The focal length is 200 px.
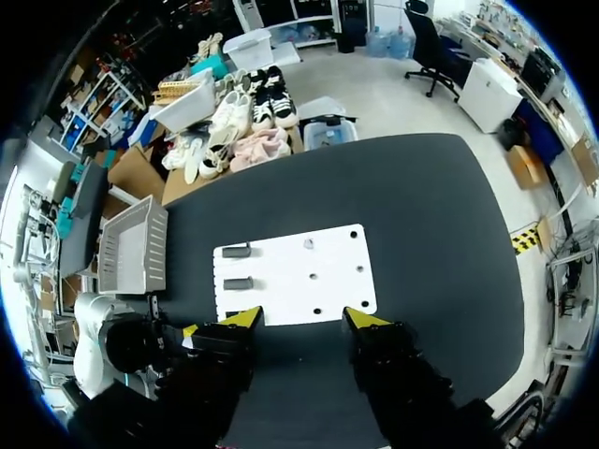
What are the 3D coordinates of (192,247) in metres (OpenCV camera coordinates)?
(-0.259, 0.029, 0.408)

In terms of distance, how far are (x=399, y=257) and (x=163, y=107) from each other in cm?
140.1

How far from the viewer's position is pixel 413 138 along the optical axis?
0.38 m

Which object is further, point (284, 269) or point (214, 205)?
point (214, 205)

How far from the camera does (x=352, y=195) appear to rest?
0.37 meters

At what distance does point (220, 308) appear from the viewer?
349 mm

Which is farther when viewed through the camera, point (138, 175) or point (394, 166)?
point (138, 175)

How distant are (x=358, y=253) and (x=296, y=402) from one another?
1.037 feet

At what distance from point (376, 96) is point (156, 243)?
6.456 feet

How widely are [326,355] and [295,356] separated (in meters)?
0.06

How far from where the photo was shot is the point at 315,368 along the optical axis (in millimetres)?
295

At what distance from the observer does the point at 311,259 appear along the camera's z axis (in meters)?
0.34

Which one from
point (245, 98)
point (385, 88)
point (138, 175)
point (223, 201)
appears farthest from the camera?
point (385, 88)

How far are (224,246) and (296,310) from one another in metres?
0.20

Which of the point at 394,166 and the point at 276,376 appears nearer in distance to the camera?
the point at 276,376

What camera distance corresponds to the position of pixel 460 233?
0.31 meters

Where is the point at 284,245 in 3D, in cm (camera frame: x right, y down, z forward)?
(-3.4, 1.9, 35.9)

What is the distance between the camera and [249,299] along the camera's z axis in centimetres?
34.3

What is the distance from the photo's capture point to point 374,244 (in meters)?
0.34

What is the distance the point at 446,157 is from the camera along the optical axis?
1.166 ft

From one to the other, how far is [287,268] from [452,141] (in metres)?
0.52

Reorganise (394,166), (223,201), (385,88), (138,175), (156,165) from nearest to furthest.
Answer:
(394,166) → (223,201) → (138,175) → (156,165) → (385,88)

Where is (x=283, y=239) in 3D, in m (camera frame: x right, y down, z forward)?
(-0.038, 0.009, 0.362)
